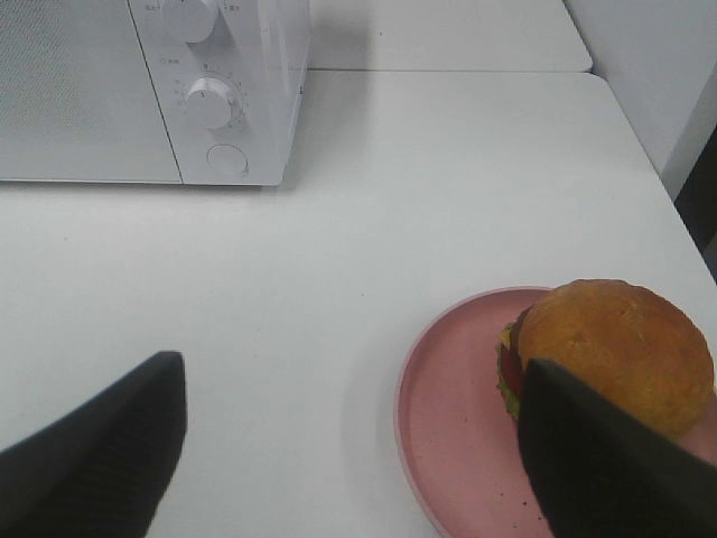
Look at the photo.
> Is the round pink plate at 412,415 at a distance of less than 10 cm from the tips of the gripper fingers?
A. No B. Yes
A. No
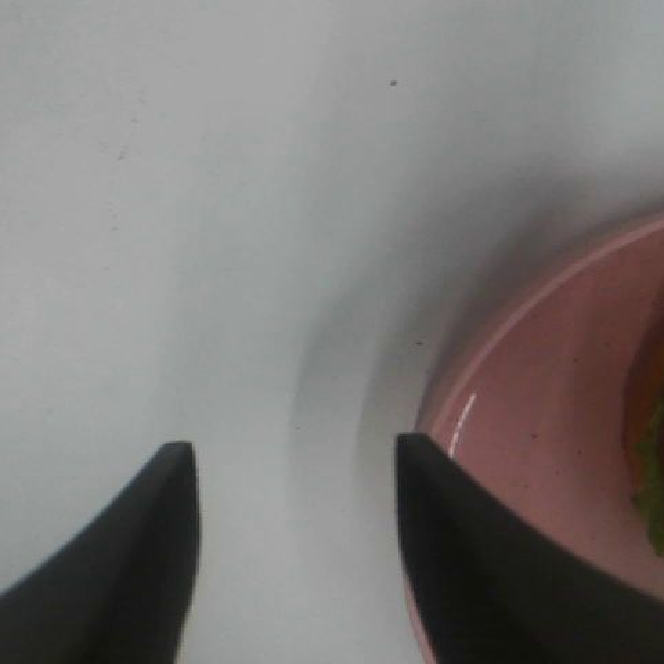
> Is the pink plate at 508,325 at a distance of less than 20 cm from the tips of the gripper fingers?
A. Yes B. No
A. Yes
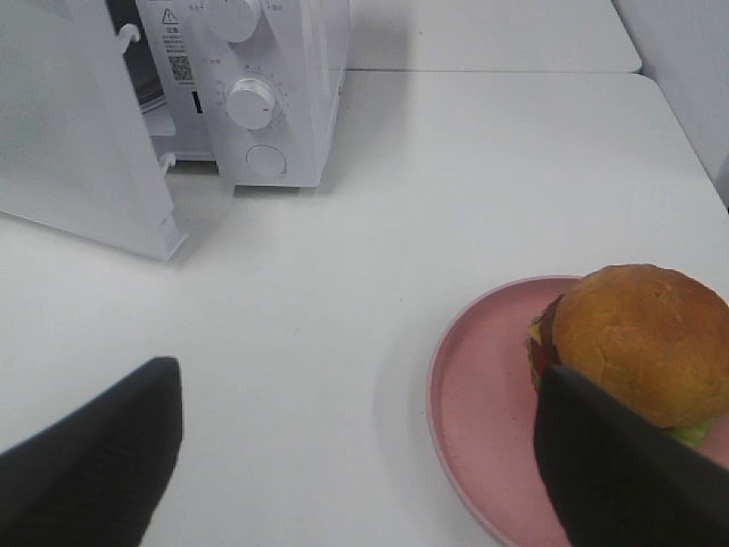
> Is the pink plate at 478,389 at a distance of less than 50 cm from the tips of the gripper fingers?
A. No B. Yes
B. Yes
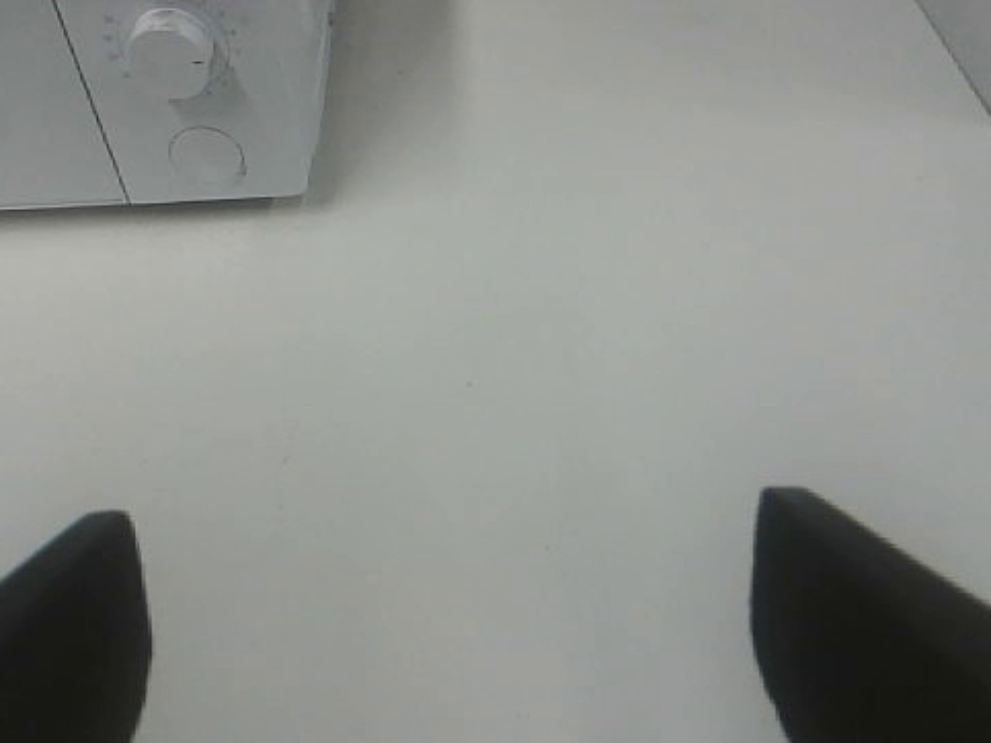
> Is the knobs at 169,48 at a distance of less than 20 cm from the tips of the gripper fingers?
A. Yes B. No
B. No
